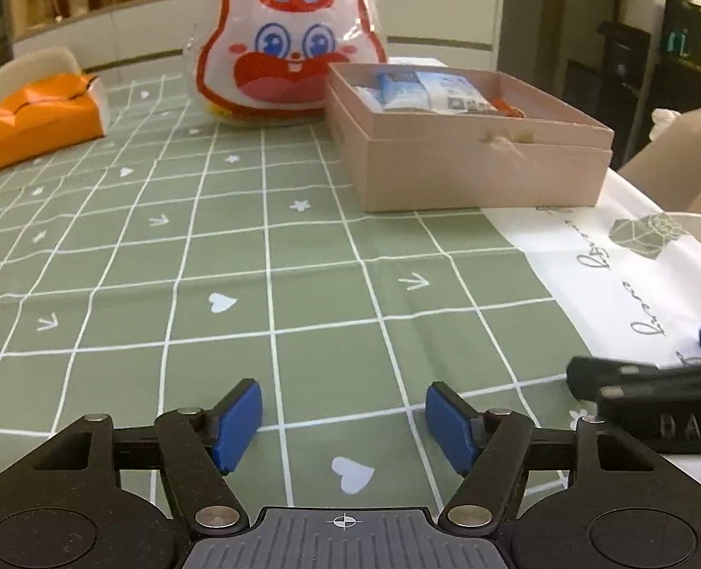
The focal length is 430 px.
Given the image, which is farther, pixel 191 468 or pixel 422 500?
pixel 422 500

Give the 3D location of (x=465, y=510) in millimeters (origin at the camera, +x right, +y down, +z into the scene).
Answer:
(19, 37, 61)

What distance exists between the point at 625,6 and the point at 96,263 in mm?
2592

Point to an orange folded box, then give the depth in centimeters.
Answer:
[44,121], 37.4 centimeters

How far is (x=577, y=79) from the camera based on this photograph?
182.5 centimetres

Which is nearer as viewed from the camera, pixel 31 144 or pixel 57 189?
pixel 57 189

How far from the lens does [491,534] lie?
0.056 meters

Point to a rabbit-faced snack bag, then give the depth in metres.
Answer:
[285, 38], 0.366 metres

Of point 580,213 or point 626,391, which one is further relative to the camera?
point 580,213

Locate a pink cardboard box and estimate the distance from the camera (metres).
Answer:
(479,169), 0.273 metres

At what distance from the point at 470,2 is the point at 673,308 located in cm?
132.8

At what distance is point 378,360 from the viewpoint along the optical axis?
18.1cm

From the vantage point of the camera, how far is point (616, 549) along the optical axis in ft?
0.150

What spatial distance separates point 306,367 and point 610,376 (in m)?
0.123

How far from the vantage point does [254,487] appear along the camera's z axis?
0.134 meters

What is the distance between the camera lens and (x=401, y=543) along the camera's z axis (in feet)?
0.179

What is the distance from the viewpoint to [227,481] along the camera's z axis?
0.443 feet

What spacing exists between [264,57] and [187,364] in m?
0.323

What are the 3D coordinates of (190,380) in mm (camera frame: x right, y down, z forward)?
(-67, 40, 168)

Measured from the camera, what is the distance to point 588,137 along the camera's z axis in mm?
271
